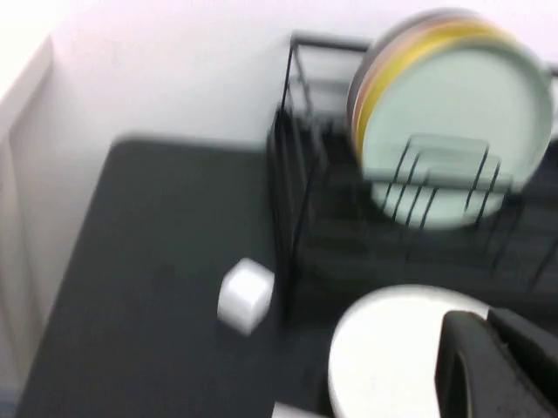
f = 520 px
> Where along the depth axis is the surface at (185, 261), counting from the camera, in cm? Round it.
51
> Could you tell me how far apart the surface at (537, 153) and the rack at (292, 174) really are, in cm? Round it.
27
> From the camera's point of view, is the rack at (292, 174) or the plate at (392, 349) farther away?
rack
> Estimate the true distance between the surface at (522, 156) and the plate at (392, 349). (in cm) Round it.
28
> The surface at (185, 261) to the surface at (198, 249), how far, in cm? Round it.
2
